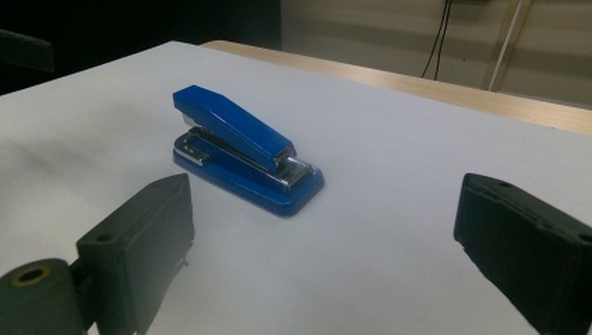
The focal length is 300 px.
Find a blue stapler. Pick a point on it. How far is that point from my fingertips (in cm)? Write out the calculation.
Where the fingertips would meet: at (319, 184), depth ≈ 11.2 cm
Blue stapler: at (231, 150), depth ≈ 23.1 cm
Ahead = object depth − fingertip depth = 23.1 − 11.2 = 11.9 cm
Right of the fingertips ≈ -5.8 cm
Down from the fingertips ≈ -1.9 cm
Straight-line distance = √(ahead² + right² + down²) = √(11.9² + (-5.8)² + (-1.9)²) = 13.4 cm
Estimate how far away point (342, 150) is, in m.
0.262
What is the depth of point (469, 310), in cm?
14.9
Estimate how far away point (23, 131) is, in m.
0.329
